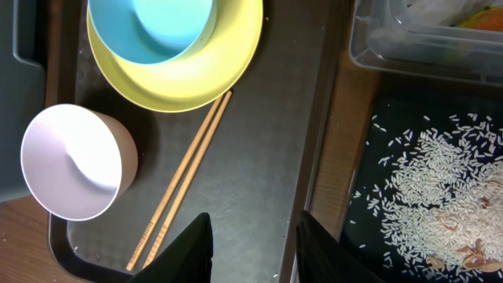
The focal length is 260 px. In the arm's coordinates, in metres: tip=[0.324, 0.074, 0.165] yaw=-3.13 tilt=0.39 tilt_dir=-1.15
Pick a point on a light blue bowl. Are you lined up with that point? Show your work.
Light blue bowl: at (154, 31)
Going straight down, the gripper lands at: (277, 162)
Error right in the picture ≈ -0.131 m
Error up in the picture ≈ 0.138 m
Picture right, in the arm's axes = (cos(yaw), sin(yaw)) = (cos(-3.13), sin(-3.13)) = (-1.000, -0.012)
Picture up, in the arm's axes = (-sin(yaw), cos(yaw)) = (0.012, -1.000)
Move = error right * picture right + error up * picture up = -0.131 * (-1.000, -0.012) + 0.138 * (0.012, -1.000) = (0.133, -0.136) m
Target = tip + move = (0.324, 0.074) + (0.133, -0.136) = (0.457, -0.062) m
Distance to move = sqrt(0.133^2 + (-0.136)^2) = 0.190 m
Lined up (within 0.02 m)? 0.190 >= 0.02, so no
